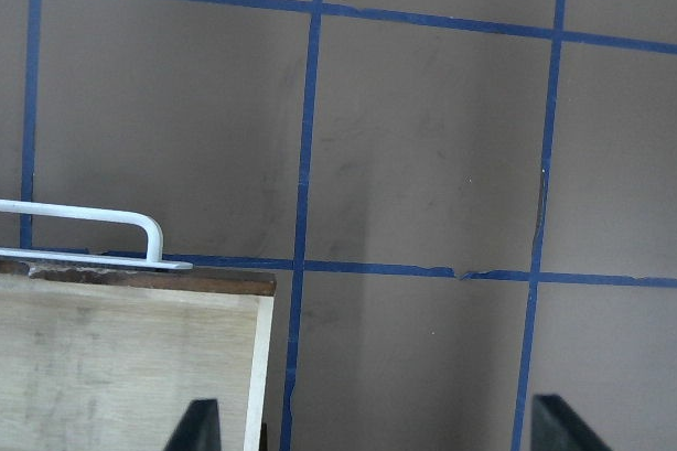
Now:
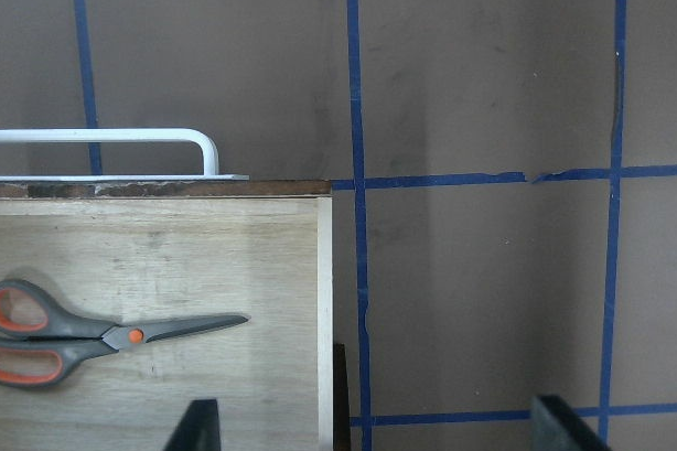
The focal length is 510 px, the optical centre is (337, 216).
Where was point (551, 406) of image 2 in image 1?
on the gripper
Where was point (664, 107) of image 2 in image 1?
[579, 222]
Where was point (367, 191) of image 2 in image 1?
[305, 272]
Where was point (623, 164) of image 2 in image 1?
[541, 270]
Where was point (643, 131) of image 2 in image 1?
[560, 241]
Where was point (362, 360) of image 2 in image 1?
[282, 440]
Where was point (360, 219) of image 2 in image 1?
[295, 300]
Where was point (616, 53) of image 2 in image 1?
[542, 170]
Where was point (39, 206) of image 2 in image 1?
out of view
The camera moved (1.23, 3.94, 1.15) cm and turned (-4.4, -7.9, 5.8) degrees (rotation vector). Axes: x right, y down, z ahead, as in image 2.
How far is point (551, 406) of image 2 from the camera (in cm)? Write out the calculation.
Same point in image 1: it moves with the camera, so can't triangulate
Estimated depth ≈ 13.5 cm
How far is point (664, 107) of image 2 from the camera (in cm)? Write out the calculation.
Same point in image 1: (579, 222)
Lens distortion: small
Without the rotation = (579, 222) rotated by (4.4, 7.9, -5.8) degrees = (670, 151)
Disparity in y = 151 − 107 = 44 px
Pixels from centre = 151 − 216 = -65 px
Depth = (focal length × move down − pixels from centre × move ahead) / disparity = (510 × 3.94 − (-65) × 1.15) / 44 = (2009.4 − (-74.75)) / 44 = 2084.15 / 44 = 47.4 cm
